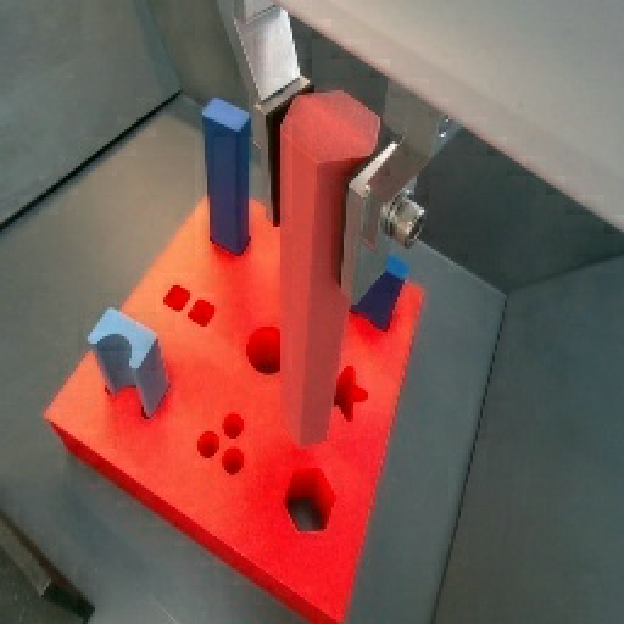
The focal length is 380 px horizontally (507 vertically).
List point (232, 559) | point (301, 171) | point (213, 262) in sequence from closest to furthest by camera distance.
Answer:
point (301, 171) → point (232, 559) → point (213, 262)

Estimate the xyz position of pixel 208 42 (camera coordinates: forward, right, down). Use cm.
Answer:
(50.4, -12.9, -27.0)

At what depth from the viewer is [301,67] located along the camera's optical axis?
0.458m

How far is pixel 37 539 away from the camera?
0.902ft

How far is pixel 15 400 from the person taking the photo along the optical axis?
12.56 inches

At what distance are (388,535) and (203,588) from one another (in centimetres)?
14.6

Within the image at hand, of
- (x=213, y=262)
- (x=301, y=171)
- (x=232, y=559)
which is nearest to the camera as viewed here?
(x=301, y=171)

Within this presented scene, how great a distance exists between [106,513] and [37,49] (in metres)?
0.401

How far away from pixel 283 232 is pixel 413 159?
0.193ft

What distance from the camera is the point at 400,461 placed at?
337 mm

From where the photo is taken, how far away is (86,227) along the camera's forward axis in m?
0.416

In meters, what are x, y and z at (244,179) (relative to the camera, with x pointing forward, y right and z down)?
(0.317, -0.050, -0.083)

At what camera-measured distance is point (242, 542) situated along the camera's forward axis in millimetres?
245

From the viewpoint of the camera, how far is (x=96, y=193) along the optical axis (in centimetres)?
44.2

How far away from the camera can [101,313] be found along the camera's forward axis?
36.9cm

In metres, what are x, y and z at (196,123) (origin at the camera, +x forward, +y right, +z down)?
(0.530, -0.152, -0.198)

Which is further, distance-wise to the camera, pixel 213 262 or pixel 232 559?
pixel 213 262

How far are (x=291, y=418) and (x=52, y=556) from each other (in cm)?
19.7

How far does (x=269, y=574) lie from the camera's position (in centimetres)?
23.9

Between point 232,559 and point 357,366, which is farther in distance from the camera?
point 357,366

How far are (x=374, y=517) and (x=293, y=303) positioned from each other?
0.669 ft

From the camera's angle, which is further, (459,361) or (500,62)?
(459,361)

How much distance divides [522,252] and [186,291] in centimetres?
36.0
